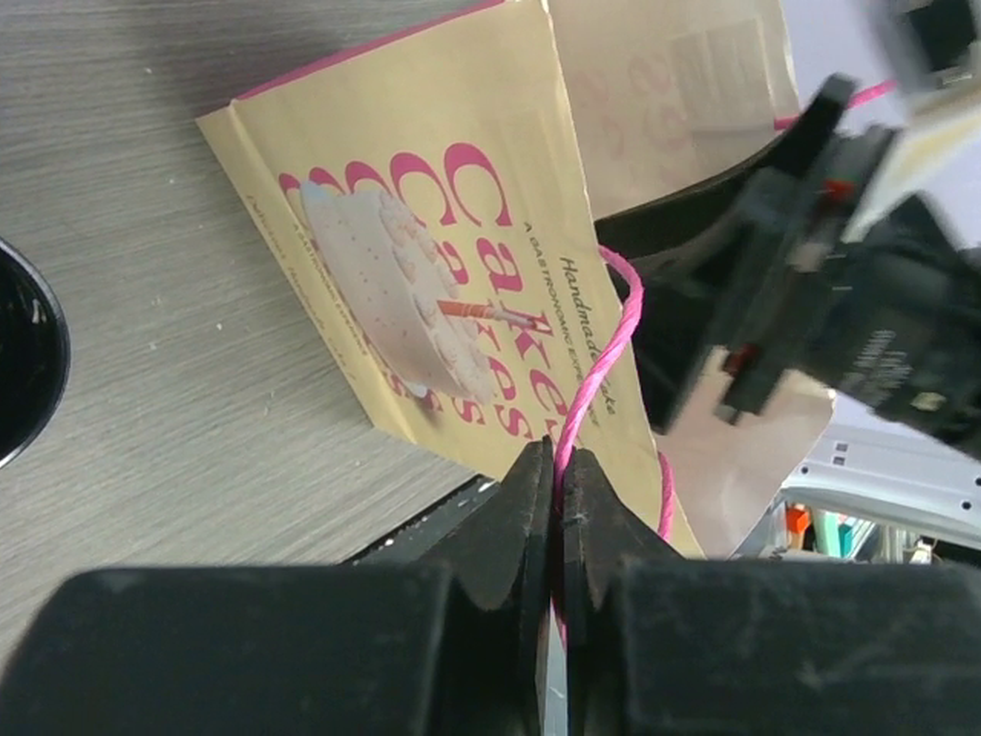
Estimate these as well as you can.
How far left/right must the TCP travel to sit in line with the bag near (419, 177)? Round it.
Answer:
Probably 2 in to the left.
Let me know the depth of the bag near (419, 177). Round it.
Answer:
Close to 9 in.
